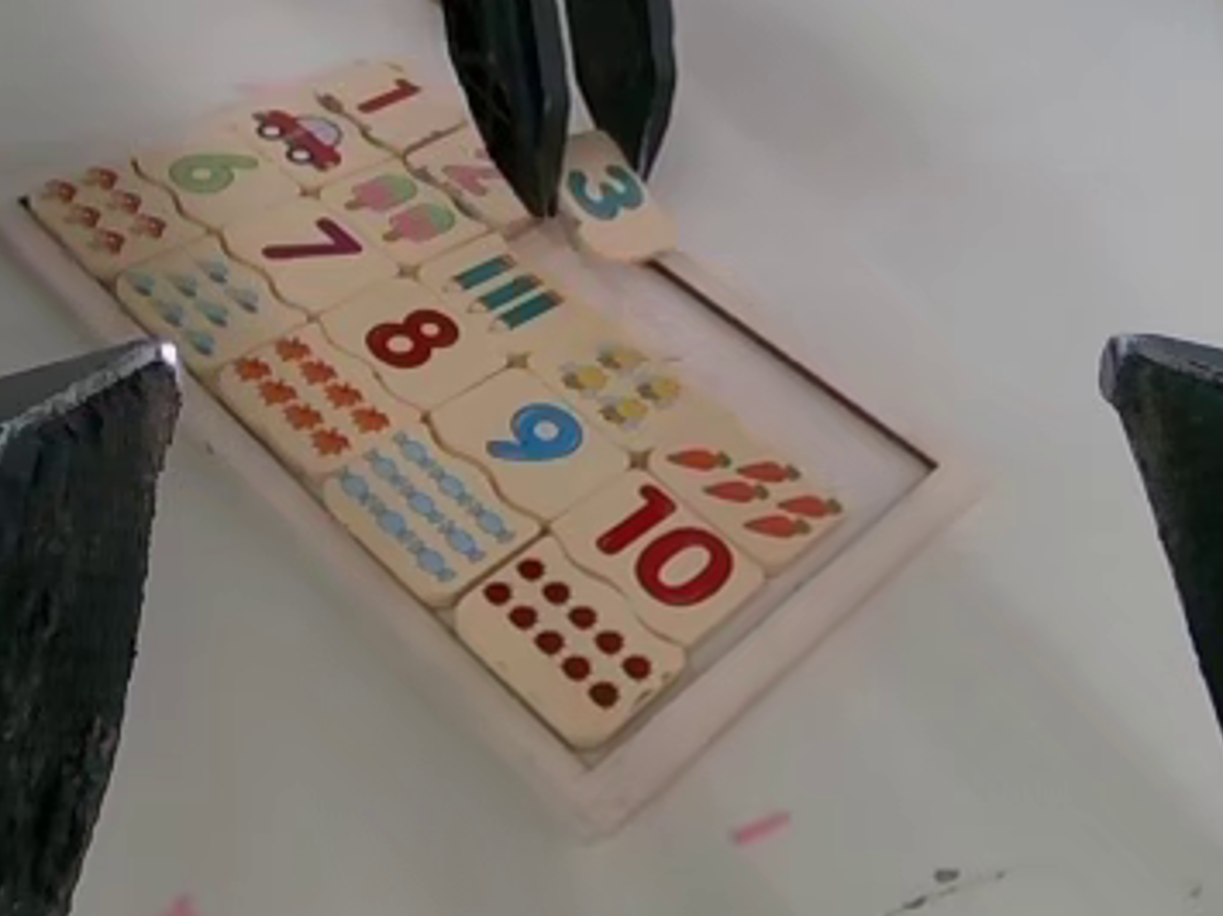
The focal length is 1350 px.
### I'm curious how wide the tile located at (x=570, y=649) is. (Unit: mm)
Looks like 36 millimetres.

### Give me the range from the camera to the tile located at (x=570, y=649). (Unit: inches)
About 9.4 inches from the camera.

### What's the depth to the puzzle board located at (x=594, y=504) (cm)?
The puzzle board located at (x=594, y=504) sits about 26.5 centimetres away.

